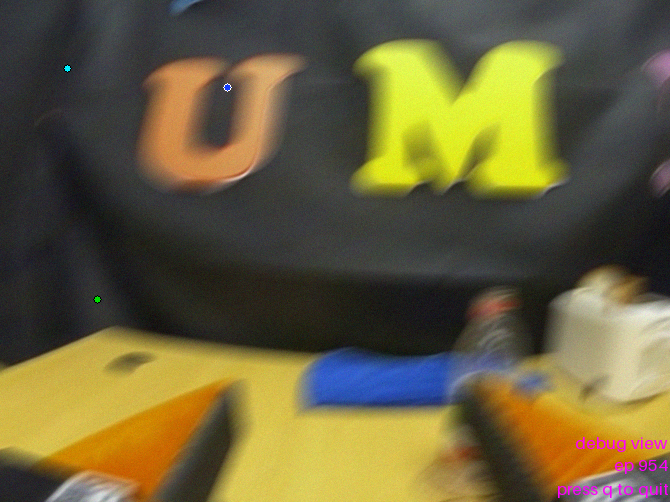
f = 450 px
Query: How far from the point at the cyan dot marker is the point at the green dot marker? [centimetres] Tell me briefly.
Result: Somewhere around 59.5 cm.
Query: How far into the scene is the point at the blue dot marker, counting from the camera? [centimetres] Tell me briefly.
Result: About 79.9 cm.
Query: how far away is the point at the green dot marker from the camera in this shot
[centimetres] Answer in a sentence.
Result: I'd estimate 83.5 cm.
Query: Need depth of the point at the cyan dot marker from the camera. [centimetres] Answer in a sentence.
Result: The point at the cyan dot marker sits about 79.9 cm away.
